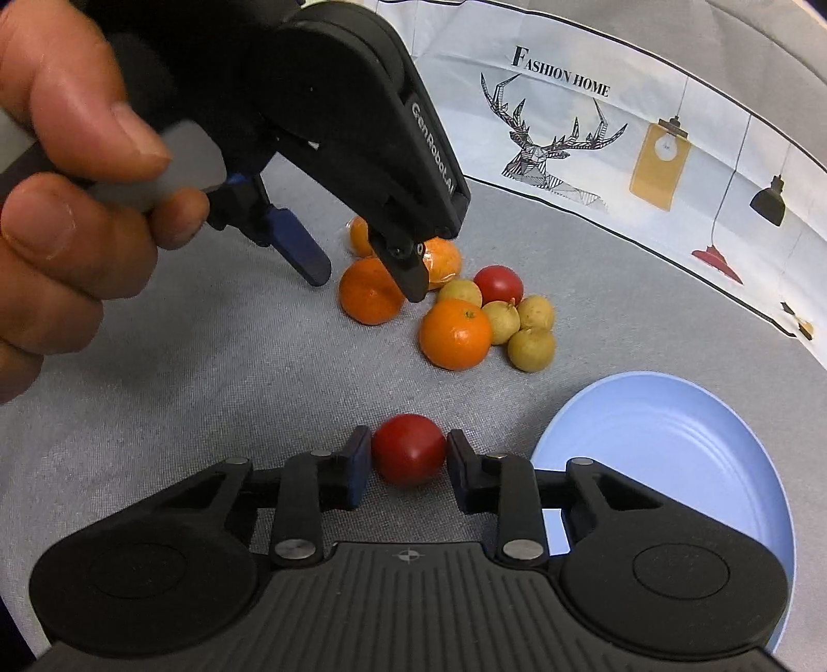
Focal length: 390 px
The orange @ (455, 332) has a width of 3.8 centimetres.
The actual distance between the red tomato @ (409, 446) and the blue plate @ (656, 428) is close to 14.7 centimetres.
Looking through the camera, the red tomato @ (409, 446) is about 14.9 centimetres away.
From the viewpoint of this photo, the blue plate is 18.7 centimetres away.
